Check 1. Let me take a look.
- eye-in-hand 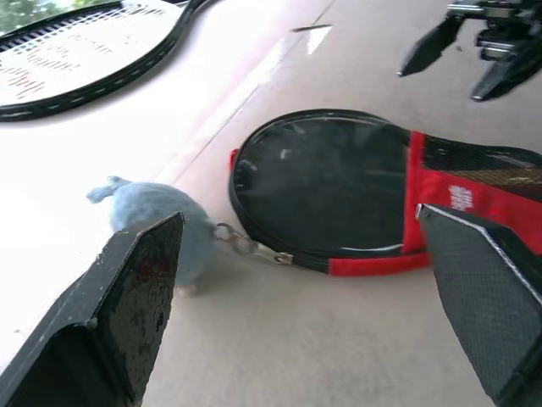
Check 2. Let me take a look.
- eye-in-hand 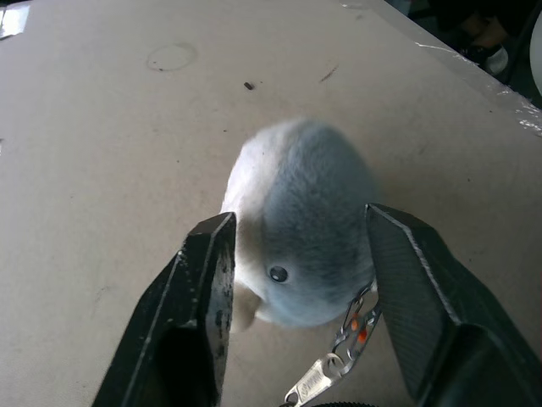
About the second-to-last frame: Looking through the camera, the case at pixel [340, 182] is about 280 millimetres away.
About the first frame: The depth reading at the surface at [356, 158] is 297 millimetres.
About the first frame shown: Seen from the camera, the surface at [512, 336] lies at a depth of 62 millimetres.
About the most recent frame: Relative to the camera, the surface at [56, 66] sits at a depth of 289 millimetres.
